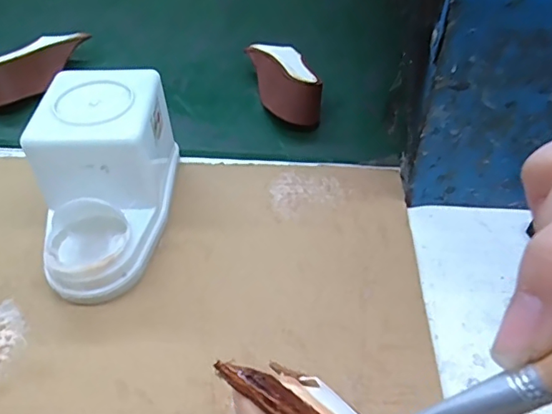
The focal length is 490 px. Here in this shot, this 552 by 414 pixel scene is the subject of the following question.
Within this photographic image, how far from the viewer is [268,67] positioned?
623mm

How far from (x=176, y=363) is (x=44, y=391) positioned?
0.092m

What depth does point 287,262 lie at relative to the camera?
42.3 centimetres

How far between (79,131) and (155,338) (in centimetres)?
17.3

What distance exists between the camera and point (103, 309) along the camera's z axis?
15.42 inches

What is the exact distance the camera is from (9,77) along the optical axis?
0.601 meters

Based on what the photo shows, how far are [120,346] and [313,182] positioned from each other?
234 mm

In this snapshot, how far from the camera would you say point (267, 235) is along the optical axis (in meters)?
0.444

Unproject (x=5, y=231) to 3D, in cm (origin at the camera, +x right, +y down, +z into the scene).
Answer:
(-24.7, 2.3, 45.1)

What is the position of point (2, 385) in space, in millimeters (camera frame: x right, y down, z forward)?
(-194, 127, 350)

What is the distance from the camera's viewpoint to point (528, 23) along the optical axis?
0.342 m

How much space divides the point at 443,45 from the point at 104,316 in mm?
330

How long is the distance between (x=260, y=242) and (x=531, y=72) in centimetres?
25.3

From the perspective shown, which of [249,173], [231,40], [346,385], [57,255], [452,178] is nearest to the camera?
[346,385]

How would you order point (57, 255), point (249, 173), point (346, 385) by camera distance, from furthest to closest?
point (249, 173), point (57, 255), point (346, 385)

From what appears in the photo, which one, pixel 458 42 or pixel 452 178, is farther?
pixel 452 178

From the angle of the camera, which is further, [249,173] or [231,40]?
[231,40]

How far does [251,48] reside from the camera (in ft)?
2.164

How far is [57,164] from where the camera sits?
392mm

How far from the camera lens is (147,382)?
0.348m

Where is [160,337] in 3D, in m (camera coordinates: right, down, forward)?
(-0.088, 0.100, 0.375)

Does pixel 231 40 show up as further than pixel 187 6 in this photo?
No

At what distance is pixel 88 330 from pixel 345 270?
211 millimetres
